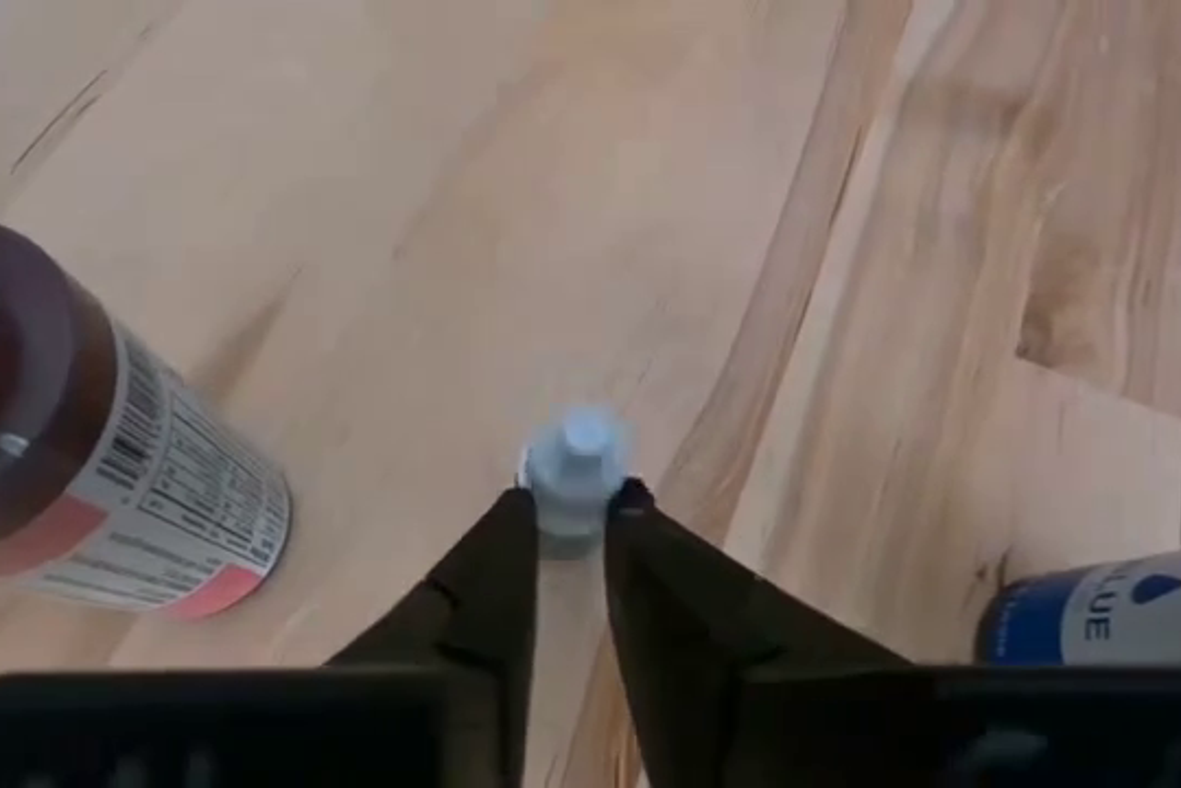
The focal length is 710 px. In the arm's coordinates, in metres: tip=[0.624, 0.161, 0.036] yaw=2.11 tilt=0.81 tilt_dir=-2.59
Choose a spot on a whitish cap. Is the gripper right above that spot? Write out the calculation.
Whitish cap: at (574, 462)
Spot straight below the gripper: (571, 533)
Error right in the picture ~ -0.001 m
Error up in the picture ~ 0.009 m
Picture right, in the arm's axes = (cos(yaw), sin(yaw)) = (cos(2.11), sin(2.11)) = (-0.513, 0.858)
Picture up, in the arm's axes = (-sin(yaw), cos(yaw)) = (-0.858, -0.513)
Move = error right * picture right + error up * picture up = -0.001 * (-0.513, 0.858) + 0.009 * (-0.858, -0.513) = (-0.007, -0.005) m
Goal = tip + move = (0.624, 0.161) + (-0.007, -0.005) = (0.617, 0.156) m
Length of the move = sqrt((-0.007)**2 + (-0.005)**2) = 0.009 m
Lined up (within 0.02 m)? 0.009 < 0.02, so yes
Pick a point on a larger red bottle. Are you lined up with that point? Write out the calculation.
Larger red bottle: at (62, 469)
Spot straight below the gripper: (571, 533)
Error right in the picture ~ -0.054 m
Error up in the picture ~ -0.008 m (measured parallel to the ground, though from here the point appears above the landing spot)
Picture right, in the arm's axes = (cos(yaw), sin(yaw)) = (cos(2.11), sin(2.11)) = (-0.513, 0.858)
Picture up, in the arm's axes = (-sin(yaw), cos(yaw)) = (-0.858, -0.513)
Move = error right * picture right + error up * picture up = -0.054 * (-0.513, 0.858) + (-0.008) * (-0.858, -0.513) = (0.035, -0.042) m
Goal = tip + move = (0.624, 0.161) + (0.035, -0.042) = (0.659, 0.119) m
Length of the move = sqrt(0.035**2 + (-0.042)**2) = 0.055 m
Lined up (within 0.02 m)? 0.055 >= 0.02, so no
